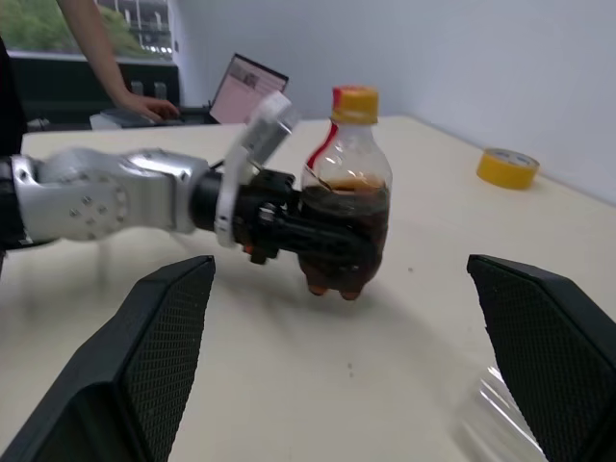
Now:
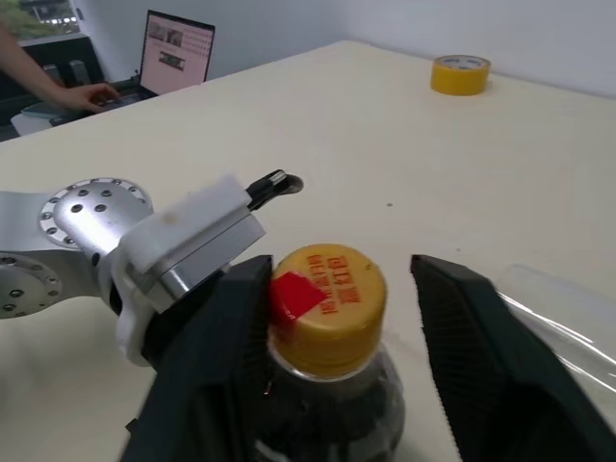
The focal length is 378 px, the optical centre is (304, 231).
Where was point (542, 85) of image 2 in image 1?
[589, 196]
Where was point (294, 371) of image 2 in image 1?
moved
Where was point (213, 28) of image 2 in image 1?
[286, 79]
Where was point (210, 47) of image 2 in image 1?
hidden
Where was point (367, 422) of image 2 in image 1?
moved
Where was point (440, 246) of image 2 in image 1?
[450, 321]
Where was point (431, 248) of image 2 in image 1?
[440, 321]
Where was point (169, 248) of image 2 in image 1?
moved
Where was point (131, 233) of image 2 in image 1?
moved
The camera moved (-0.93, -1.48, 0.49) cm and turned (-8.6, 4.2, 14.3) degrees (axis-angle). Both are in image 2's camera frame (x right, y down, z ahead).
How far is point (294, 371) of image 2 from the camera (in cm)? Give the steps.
In image 1: it moved, so can't triangulate
Depth by eye ~ 9.6 cm
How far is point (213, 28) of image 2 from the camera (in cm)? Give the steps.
In image 1: (286, 79)
Lens distortion: small
With the camera's turn undone = (286, 79) rotated by (8.6, -4.2, -14.3) degrees = (208, 21)
Disparity in y = 21 - 28 = -7 px, too small to triangulate
Depth by eye ~ 85.3 cm
